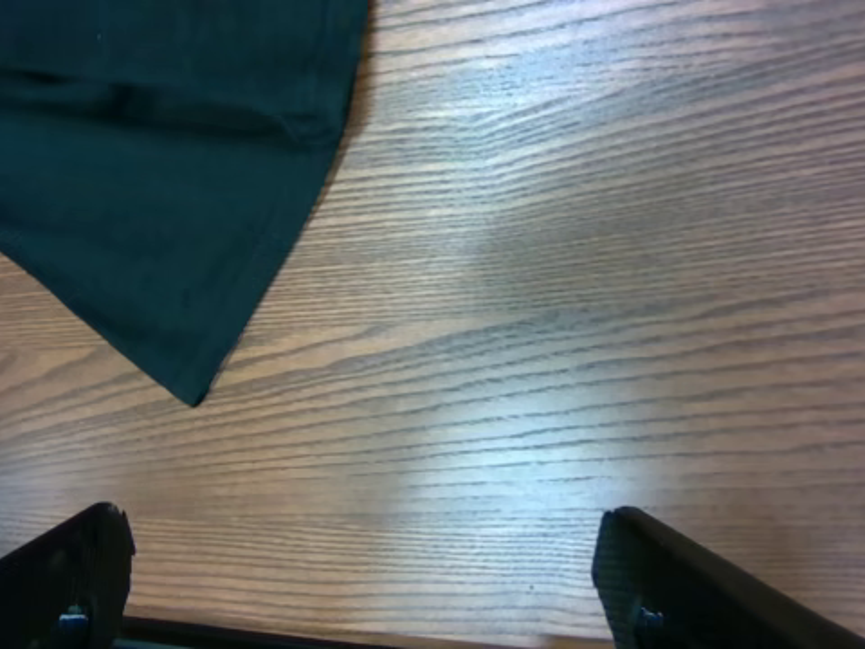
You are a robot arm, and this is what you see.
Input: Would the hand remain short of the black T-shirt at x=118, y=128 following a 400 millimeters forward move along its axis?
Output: No
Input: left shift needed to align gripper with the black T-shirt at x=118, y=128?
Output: Yes
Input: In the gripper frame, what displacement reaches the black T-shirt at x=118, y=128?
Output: Left 131 millimeters, up 36 millimeters, forward 249 millimeters
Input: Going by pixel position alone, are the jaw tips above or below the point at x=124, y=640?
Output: Above
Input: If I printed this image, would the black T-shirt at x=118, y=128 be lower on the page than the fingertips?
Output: No
